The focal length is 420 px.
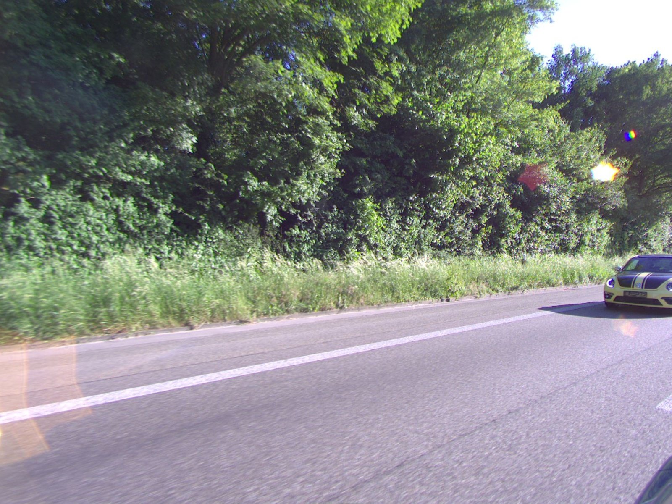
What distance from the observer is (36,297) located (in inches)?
261

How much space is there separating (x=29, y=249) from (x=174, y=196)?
3.67 meters

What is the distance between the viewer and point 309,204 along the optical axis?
550 inches

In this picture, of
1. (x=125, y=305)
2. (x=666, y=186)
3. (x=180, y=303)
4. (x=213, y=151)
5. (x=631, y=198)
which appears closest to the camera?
(x=125, y=305)

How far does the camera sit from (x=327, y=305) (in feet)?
32.3

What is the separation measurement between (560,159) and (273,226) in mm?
20681

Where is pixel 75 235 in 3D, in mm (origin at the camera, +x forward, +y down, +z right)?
(9504, -361, -5793)

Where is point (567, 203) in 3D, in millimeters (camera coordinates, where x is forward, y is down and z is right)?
(23163, -2621, 13157)

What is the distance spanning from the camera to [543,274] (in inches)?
651

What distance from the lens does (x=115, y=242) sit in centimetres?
1009

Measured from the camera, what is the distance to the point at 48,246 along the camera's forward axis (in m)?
9.37

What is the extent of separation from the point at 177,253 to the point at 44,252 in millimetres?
2820

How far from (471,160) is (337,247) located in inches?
287

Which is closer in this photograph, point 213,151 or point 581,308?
point 581,308

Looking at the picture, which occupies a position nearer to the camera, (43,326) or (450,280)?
(43,326)

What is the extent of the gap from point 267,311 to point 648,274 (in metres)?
9.61

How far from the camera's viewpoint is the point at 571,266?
1863 centimetres

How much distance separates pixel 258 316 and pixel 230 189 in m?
4.66

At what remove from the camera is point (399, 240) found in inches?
622

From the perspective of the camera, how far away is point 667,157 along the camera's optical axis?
105ft

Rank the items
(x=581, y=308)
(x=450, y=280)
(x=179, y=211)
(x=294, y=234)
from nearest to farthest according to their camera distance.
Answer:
(x=581, y=308) < (x=179, y=211) < (x=450, y=280) < (x=294, y=234)

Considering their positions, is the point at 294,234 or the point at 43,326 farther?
the point at 294,234

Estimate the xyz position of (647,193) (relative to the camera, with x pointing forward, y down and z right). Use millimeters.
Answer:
(37790, -5213, 29070)
